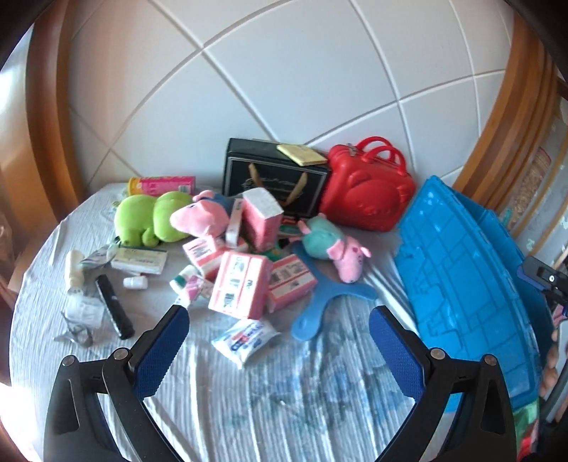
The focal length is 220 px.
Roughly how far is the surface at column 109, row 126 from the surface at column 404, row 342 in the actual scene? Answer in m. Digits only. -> 0.812
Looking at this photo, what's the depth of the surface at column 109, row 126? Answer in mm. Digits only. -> 456
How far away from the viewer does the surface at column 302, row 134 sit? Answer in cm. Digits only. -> 60.5
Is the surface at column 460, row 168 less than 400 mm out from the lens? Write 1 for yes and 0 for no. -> 0
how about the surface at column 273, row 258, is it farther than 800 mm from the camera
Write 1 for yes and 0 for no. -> 0
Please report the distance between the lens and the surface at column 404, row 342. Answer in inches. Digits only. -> 2.9
